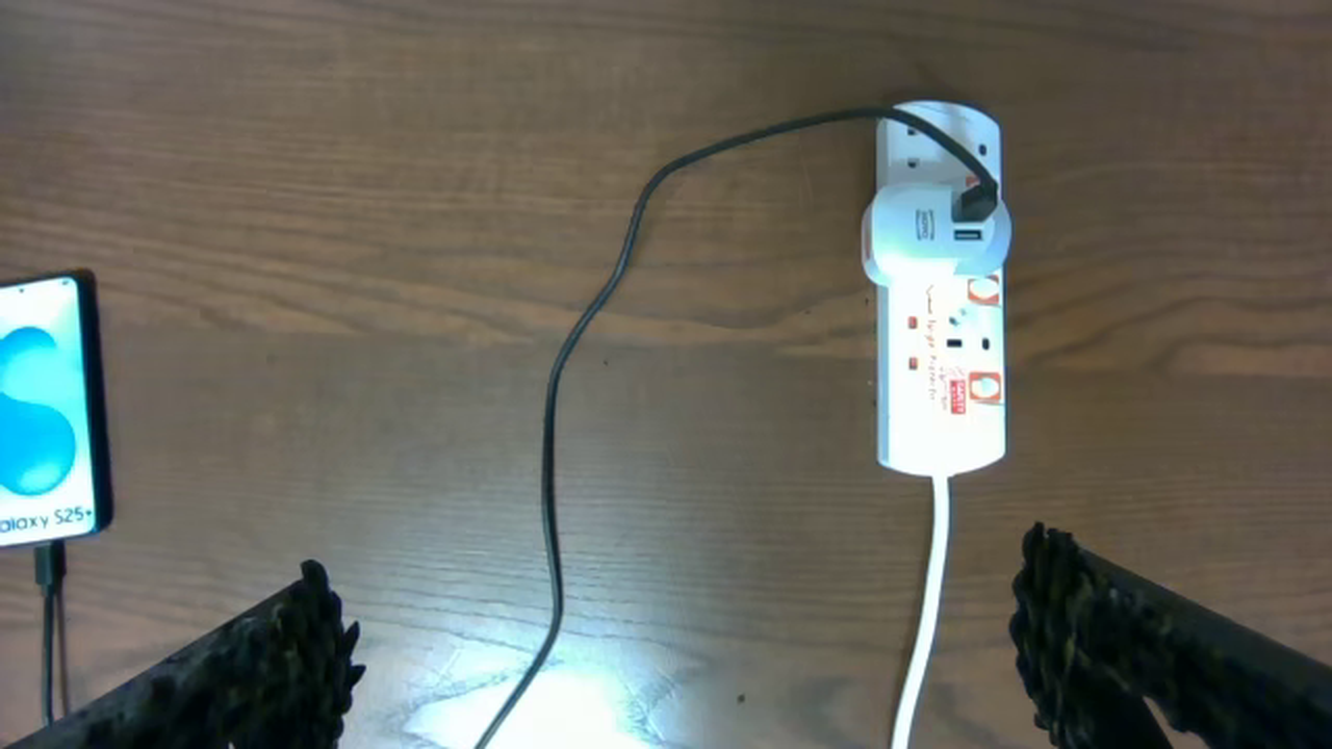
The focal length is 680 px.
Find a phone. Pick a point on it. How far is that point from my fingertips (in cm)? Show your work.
Where the fingertips would meet: pixel (658, 619), depth ≈ 9.5 cm
Phone: pixel (53, 398), depth ≈ 39.6 cm
Ahead = object depth − fingertip depth = 39.6 − 9.5 = 30.1 cm
Right of the fingertips ≈ -35.9 cm
Down from the fingertips ≈ -1.9 cm
Straight-line distance = √(ahead² + right² + down²) = √(30.1² + (-35.9)² + (-1.9)²) = 46.9 cm
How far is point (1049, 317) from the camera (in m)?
0.383
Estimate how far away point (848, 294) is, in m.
0.390
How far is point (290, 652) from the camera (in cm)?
7.8
